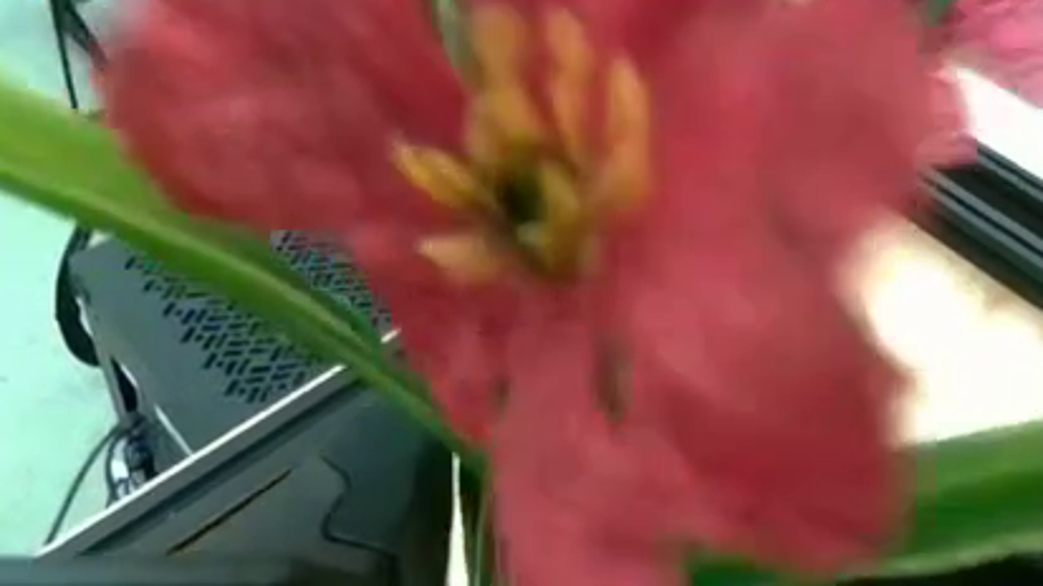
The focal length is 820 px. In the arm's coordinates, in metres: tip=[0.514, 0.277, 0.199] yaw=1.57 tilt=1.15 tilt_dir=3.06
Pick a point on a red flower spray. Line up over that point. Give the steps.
Red flower spray: pixel (506, 198)
Going straight down, the gripper lands at: (514, 369)
Gap right in the image ≈ -0.011 m
Gap up in the image ≈ -0.012 m, ignoring height (the point only appears above the landing spot because of the viewpoint)
Image right, in the arm's axes = (cos(yaw), sin(yaw)) = (cos(1.57), sin(1.57)) = (0.001, 1.000)
Image up, in the arm's axes = (-sin(yaw), cos(yaw)) = (-1.000, 0.001)
Move = gap right × image right + gap up × image up = -0.011 × (0.001, 1.000) + (-0.012) × (-1.000, 0.001) = (0.012, -0.011) m
Target = tip + move = (0.514, 0.277) + (0.012, -0.011) = (0.526, 0.266) m
Distance to move = √(0.012² + (-0.011)²) = 0.016 m
Lined up before the move (within 0.02 m)? 0.016 < 0.02, so yes
